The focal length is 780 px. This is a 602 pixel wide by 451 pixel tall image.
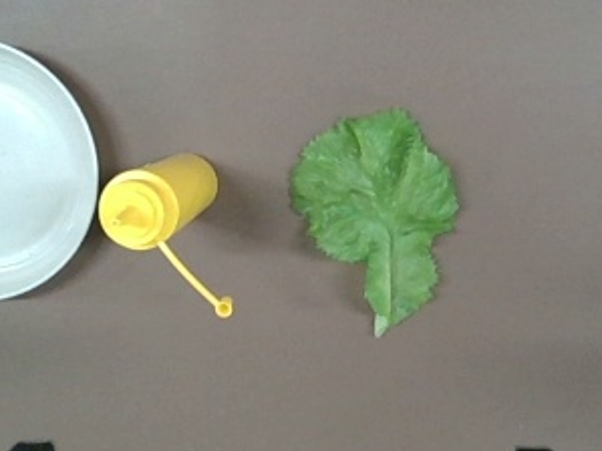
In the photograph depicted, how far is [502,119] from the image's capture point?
0.573 metres

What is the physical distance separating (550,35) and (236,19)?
0.233 meters

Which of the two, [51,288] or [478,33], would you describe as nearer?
[478,33]

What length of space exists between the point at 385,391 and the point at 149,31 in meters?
0.332

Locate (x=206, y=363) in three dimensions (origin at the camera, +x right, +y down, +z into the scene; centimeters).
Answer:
(-7.4, 10.8, 62.8)

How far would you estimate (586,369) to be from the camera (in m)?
0.604

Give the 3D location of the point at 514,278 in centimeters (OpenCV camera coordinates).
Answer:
(16.4, 4.1, 59.5)

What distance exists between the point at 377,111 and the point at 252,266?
15.3cm

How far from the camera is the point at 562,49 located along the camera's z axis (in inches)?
22.03

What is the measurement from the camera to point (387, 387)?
0.619 m

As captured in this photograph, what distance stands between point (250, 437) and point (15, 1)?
0.384 metres

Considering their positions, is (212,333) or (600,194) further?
(212,333)

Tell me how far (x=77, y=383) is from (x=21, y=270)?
0.335 feet

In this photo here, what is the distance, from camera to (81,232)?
59.8 centimetres

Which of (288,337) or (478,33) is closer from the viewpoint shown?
(478,33)

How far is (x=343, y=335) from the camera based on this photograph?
24.19 inches

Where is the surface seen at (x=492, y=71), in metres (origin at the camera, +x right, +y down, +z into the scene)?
(0.142, -0.115, 0.567)

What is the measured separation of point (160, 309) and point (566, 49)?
369mm

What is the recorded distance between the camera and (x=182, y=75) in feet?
1.925

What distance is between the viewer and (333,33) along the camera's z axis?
0.572 meters

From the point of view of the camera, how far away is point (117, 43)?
0.586 metres
